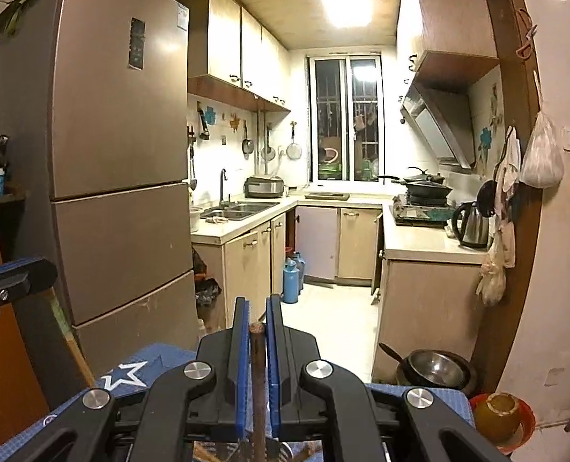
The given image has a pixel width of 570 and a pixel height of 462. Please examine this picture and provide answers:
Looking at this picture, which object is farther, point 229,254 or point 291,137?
point 291,137

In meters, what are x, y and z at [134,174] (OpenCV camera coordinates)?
(-0.452, -0.171, 0.918)

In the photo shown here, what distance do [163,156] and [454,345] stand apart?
1541 millimetres

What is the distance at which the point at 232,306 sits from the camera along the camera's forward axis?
5.929 ft

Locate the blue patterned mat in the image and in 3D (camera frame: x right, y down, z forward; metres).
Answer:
[128, 381], at (-0.335, 0.338, 0.613)

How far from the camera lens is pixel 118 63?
0.779 meters

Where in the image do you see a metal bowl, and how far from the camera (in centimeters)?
[436,368], 133.5 centimeters

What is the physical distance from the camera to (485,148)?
1.515 meters

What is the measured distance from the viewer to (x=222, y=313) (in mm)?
1738

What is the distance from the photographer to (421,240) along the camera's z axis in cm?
156.3

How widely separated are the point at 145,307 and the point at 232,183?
6.711 ft

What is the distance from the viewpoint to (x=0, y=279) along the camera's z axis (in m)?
0.124

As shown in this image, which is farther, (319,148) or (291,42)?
(319,148)

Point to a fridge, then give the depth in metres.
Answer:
[117, 154], 0.839 metres

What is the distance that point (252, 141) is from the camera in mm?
3249

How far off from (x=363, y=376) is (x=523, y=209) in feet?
4.040

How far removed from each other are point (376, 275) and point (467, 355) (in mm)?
1382

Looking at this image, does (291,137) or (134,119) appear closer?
(134,119)

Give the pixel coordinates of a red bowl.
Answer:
(527, 418)

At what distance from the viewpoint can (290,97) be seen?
318.2cm

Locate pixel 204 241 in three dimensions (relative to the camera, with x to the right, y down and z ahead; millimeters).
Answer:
(-417, 57, 1674)
